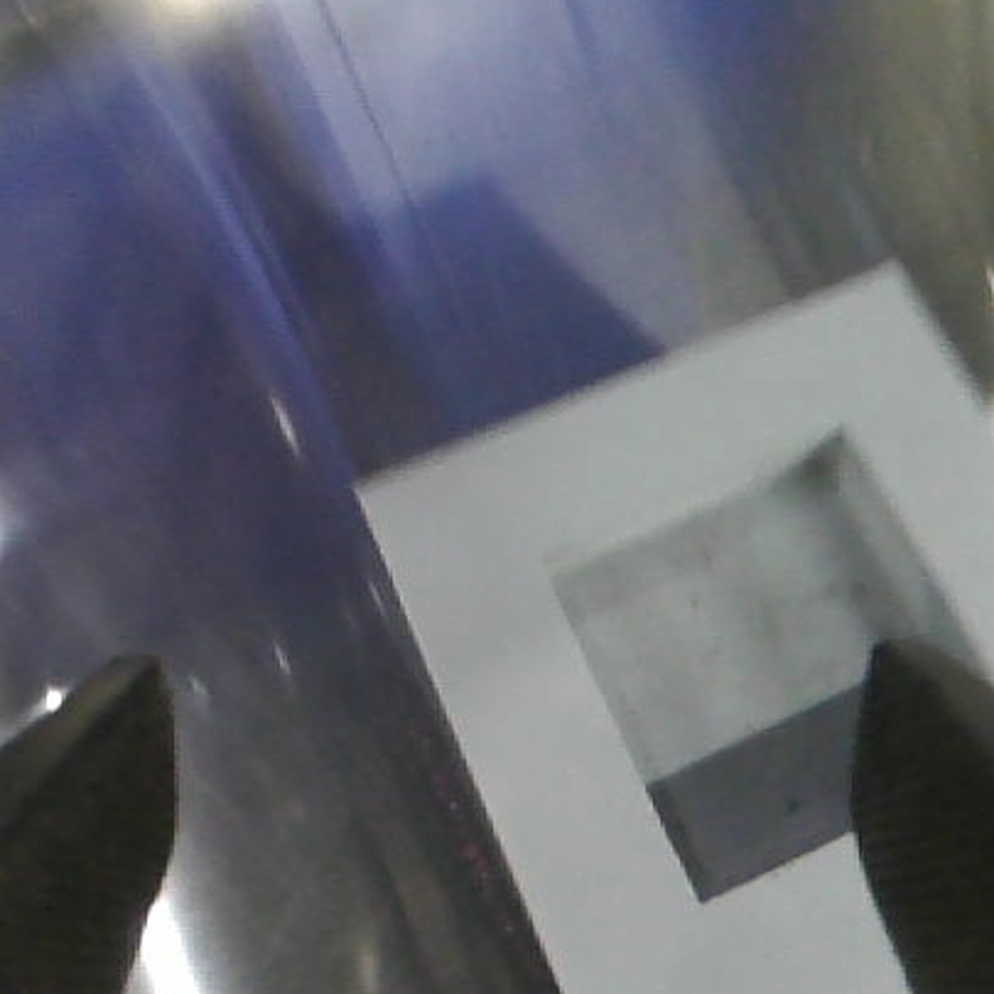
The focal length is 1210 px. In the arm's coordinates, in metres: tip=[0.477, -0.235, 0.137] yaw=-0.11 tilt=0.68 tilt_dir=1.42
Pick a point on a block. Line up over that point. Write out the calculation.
Block: at (497, 629)
Spot straight below the gripper: (505, 756)
Offset right in the image ≈ -0.002 m
Offset up in the image ≈ 0.016 m
Image right, in the arm's axes = (cos(yaw), sin(yaw)) = (cos(-0.11), sin(-0.11)) = (0.994, -0.110)
Image up, in the arm's axes = (-sin(yaw), cos(yaw)) = (0.110, 0.994)
Move = offset right × image right + offset up × image up = -0.002 × (0.994, -0.110) + 0.016 × (0.110, 0.994) = (0.000, 0.016) m
New position = tip + move = (0.477, -0.235) + (0.000, 0.016) = (0.477, -0.219) m
Length of the move = √(0.000² + 0.016²) = 0.016 m
Lined up to begin with (within 0.02 m)? 0.016 < 0.02, so yes
